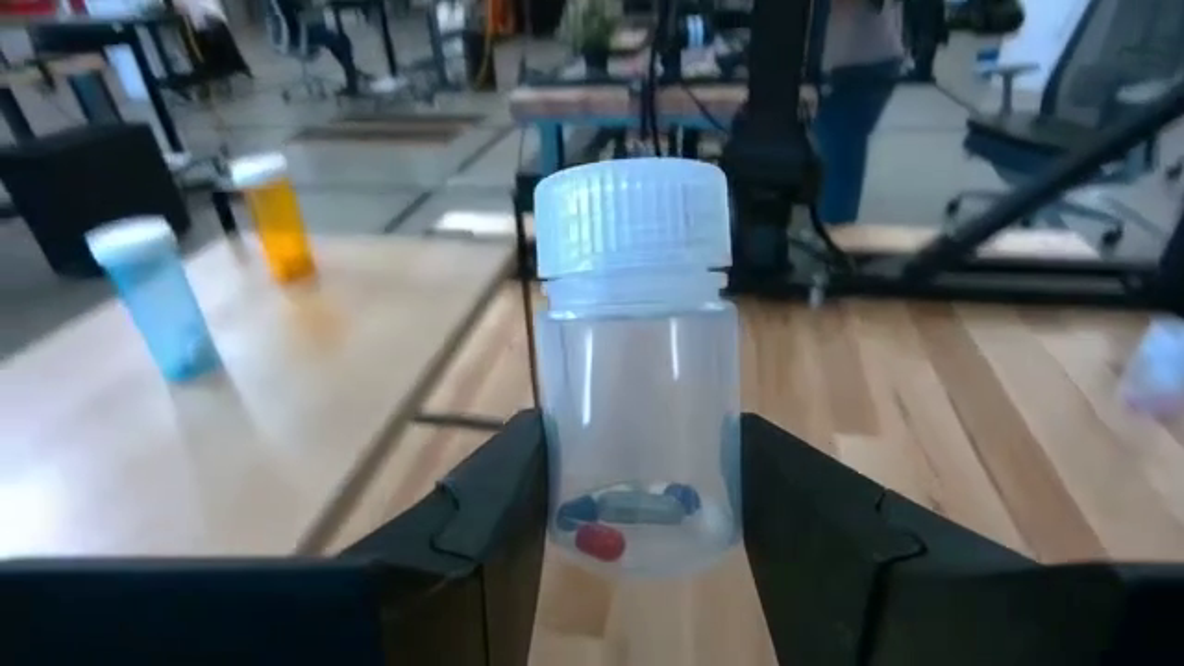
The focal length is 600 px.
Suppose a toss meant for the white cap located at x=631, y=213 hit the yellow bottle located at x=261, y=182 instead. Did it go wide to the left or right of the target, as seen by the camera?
Left.
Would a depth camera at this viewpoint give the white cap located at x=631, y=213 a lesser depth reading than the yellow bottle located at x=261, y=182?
Yes.
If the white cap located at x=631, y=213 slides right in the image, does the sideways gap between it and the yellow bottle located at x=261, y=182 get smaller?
No.
